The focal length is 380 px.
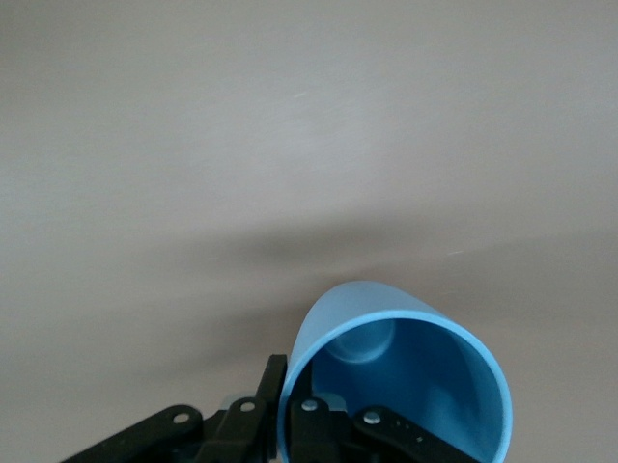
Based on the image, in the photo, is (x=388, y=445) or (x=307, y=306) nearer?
(x=388, y=445)

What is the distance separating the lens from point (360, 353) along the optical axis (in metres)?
0.247

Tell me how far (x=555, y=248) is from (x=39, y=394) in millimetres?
459

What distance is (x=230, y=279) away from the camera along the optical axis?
310 mm

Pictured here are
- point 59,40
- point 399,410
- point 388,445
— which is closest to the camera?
point 388,445

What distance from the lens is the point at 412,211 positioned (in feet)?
0.991

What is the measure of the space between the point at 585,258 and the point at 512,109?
0.456 feet

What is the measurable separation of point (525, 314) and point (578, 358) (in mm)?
64

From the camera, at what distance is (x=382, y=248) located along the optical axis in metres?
0.307

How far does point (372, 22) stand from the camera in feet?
0.916

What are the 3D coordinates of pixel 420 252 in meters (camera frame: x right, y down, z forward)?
(0.089, 0.014, 0.307)

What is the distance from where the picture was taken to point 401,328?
23.8cm

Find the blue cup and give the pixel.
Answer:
[386,322]

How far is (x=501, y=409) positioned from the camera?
133mm

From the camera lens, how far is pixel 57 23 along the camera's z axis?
0.914 feet

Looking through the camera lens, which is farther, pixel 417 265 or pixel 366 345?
pixel 417 265

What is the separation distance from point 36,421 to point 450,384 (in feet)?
1.175

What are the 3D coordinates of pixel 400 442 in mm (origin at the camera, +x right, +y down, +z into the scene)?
(23, 54, 98)
